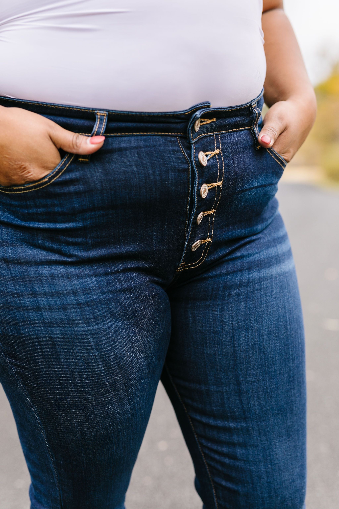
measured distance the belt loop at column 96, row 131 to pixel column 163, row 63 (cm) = 12.1
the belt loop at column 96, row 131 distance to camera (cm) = 84.3
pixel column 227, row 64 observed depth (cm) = 90.1
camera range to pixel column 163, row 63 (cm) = 85.8
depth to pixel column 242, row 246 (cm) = 98.3
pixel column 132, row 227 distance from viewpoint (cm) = 87.7
